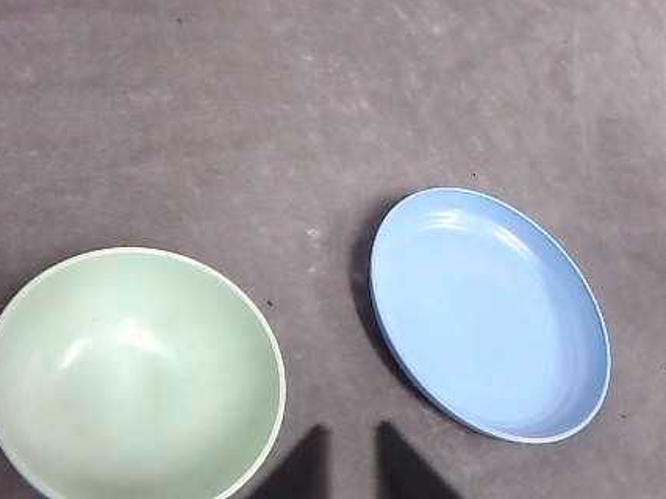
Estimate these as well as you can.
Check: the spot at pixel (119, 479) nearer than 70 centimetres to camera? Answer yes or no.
yes
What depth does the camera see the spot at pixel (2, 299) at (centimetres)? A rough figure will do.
It's 38 centimetres away.
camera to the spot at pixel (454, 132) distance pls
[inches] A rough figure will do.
About 25 inches.
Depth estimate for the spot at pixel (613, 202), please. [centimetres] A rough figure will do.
It's roughly 67 centimetres from the lens.
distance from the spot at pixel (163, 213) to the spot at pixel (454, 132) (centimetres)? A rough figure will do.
I get 29 centimetres.
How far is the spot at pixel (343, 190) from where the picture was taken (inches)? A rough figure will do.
21 inches.
